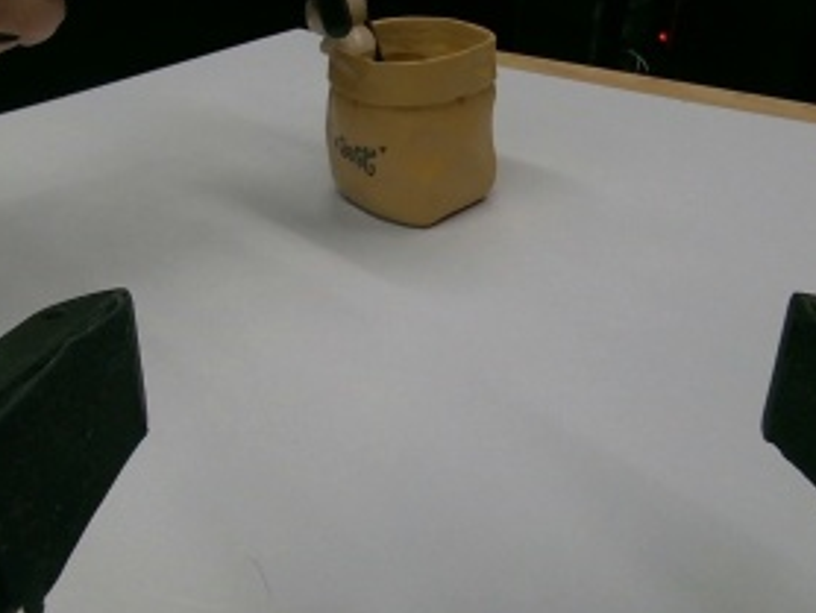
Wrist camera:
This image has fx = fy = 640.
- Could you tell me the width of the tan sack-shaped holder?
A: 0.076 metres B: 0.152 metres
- A
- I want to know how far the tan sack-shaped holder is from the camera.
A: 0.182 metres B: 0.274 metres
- B
